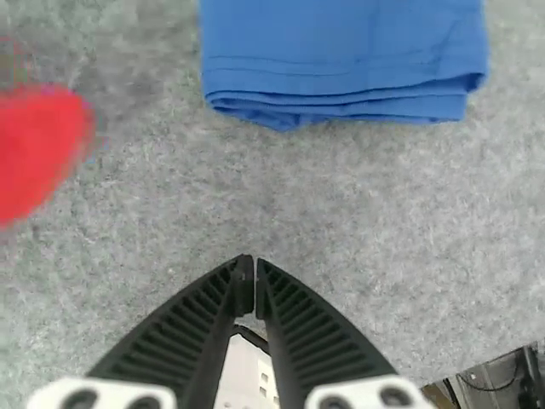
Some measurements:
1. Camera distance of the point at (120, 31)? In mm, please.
It's about 212 millimetres away.
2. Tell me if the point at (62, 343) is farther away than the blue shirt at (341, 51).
yes
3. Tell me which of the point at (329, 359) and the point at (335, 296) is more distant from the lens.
The point at (335, 296) is the more distant one.
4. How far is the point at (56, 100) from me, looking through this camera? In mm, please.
Depth: 216 millimetres.
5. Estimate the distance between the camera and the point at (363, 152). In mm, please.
The camera is 228 millimetres from the point at (363, 152).
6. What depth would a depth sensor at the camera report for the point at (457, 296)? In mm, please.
Roughly 244 millimetres from the viewpoint.
